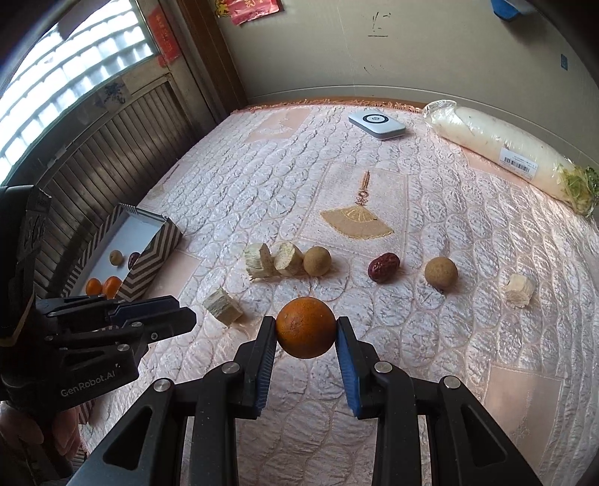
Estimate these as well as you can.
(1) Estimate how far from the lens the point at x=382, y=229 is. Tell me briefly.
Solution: In this image, the depth of the point at x=382, y=229 is roughly 21.0 centimeters.
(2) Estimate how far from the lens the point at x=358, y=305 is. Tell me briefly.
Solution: In this image, the depth of the point at x=358, y=305 is roughly 17.7 centimeters.
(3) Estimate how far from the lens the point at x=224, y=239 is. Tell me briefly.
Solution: In this image, the depth of the point at x=224, y=239 is roughly 25.0 centimeters.
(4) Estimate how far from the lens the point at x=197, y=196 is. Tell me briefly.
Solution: In this image, the depth of the point at x=197, y=196 is roughly 31.6 centimeters.
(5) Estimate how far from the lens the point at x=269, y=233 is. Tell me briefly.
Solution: In this image, the depth of the point at x=269, y=233 is roughly 23.8 centimeters.
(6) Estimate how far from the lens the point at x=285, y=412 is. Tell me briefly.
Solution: In this image, the depth of the point at x=285, y=412 is roughly 14.5 centimeters.
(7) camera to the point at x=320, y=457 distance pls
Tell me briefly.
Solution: The range from the camera to the point at x=320, y=457 is 12.1 centimeters.
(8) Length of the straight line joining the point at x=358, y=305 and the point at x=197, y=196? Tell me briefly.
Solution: As the crow flies, the point at x=358, y=305 to the point at x=197, y=196 is 28.3 centimeters.
